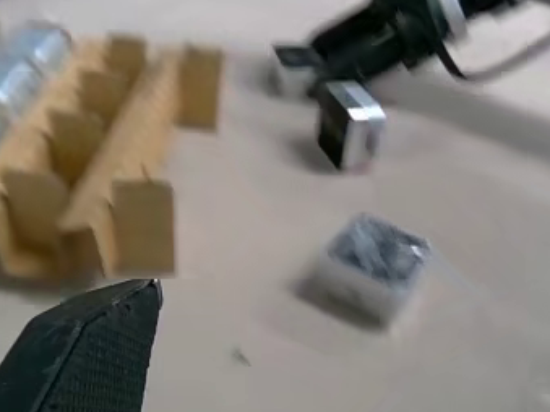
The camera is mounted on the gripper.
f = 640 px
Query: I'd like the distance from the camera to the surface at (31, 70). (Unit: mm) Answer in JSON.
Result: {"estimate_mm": 336}
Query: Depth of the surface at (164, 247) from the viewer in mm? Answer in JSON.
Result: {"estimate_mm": 281}
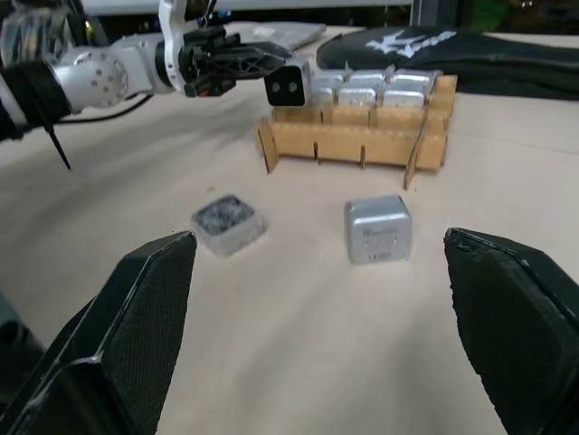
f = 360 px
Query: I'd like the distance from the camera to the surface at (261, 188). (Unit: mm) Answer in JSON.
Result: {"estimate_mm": 340}
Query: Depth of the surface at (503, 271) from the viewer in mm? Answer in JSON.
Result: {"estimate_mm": 72}
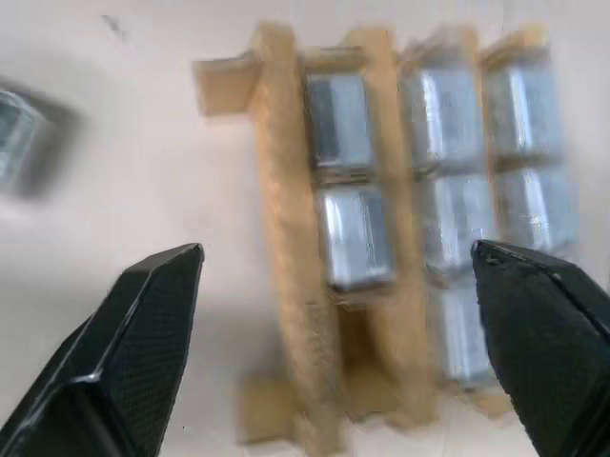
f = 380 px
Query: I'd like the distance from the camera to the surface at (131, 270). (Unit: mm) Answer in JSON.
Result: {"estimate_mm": 75}
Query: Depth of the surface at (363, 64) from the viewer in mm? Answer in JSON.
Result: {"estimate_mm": 143}
